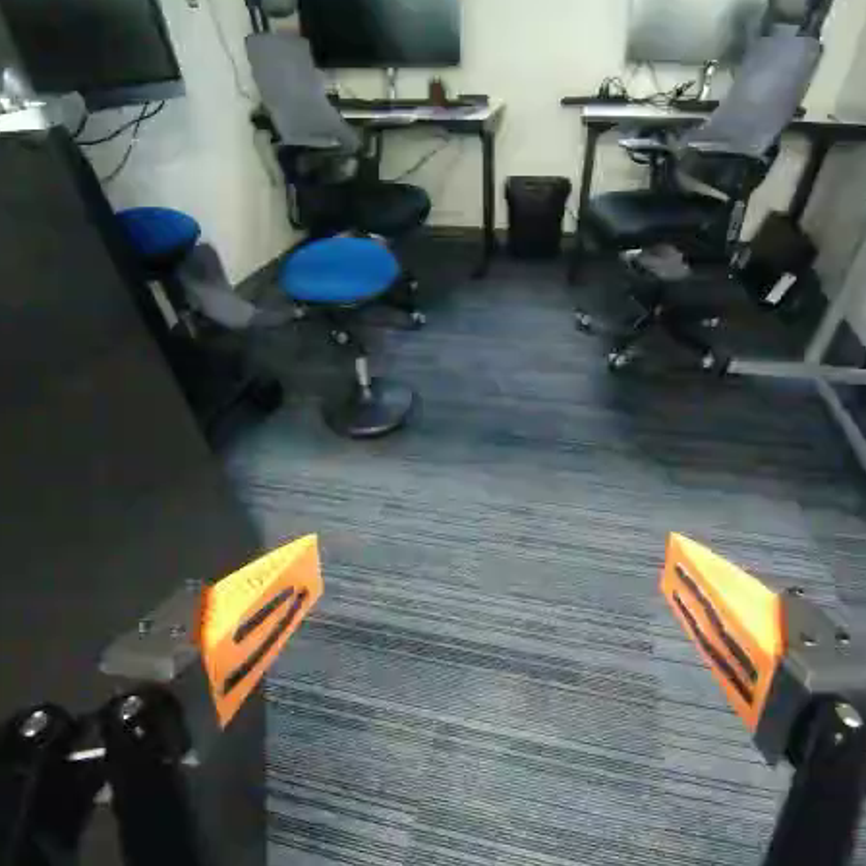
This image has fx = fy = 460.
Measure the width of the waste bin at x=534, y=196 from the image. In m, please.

0.304m

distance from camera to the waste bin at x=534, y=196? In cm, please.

259.2cm

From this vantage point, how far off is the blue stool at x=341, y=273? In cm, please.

127.3cm

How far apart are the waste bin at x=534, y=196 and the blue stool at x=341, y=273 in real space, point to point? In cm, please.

175.2cm

